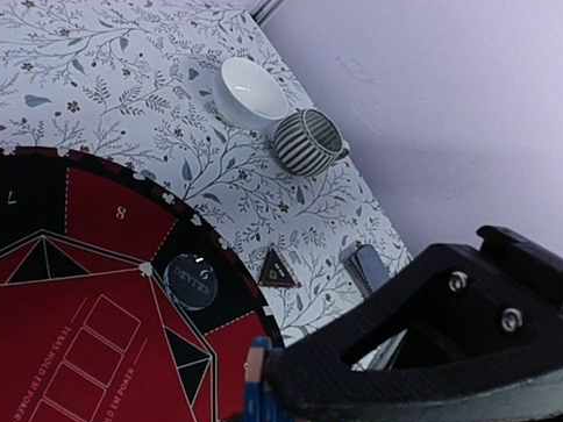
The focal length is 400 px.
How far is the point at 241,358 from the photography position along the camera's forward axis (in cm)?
39.9

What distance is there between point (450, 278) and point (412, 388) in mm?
45

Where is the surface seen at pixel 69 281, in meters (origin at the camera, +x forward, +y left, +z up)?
(0.319, 0.192, -0.062)

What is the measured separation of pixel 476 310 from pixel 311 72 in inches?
32.05

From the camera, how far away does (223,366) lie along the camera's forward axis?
1.246 feet

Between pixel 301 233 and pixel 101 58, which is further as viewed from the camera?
pixel 301 233

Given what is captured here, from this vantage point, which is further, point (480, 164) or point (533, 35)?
point (480, 164)

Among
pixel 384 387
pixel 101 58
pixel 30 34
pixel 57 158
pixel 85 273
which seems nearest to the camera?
pixel 384 387

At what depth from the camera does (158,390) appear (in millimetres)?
324

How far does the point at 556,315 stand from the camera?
8.2cm

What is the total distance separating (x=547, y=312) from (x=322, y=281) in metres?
0.469

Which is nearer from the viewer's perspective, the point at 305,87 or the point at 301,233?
the point at 301,233

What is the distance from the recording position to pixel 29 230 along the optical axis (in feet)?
1.026

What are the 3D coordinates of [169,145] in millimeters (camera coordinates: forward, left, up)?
(478, 140, 81)

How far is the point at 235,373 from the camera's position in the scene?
38.5 centimetres

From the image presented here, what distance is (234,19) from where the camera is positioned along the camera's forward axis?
2.443 ft

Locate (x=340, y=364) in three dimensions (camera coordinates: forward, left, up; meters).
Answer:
(0.074, -0.011, -0.030)

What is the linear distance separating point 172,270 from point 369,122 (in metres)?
0.556

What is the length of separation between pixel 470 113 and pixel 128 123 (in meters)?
0.586

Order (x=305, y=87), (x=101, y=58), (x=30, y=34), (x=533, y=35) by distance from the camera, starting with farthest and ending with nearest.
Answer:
(x=305, y=87) > (x=533, y=35) > (x=101, y=58) > (x=30, y=34)

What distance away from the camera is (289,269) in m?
0.512

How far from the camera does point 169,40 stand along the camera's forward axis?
576mm

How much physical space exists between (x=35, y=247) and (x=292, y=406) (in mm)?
331
